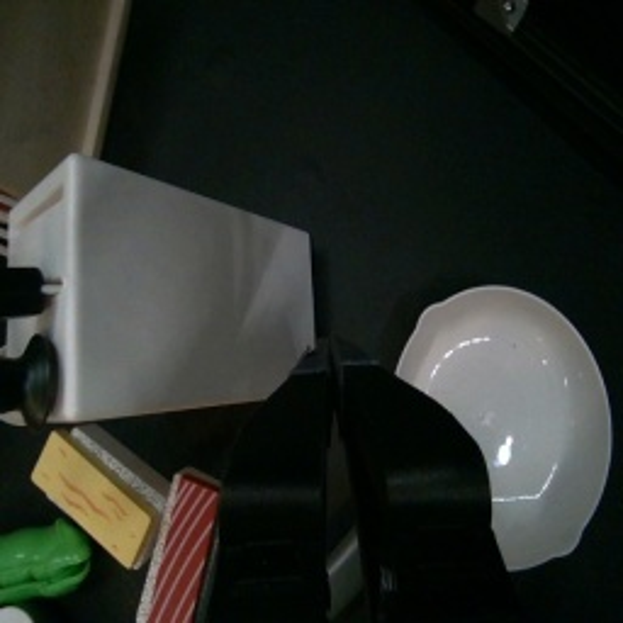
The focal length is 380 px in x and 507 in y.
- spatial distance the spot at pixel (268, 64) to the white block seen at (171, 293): 6.2 in
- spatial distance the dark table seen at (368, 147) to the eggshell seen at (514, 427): 5.9 in
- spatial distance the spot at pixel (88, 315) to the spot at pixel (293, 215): 5.4 in
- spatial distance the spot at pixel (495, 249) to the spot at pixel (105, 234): 8.0 in
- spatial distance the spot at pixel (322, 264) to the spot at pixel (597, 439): 6.4 in
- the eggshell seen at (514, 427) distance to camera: 8.3 in
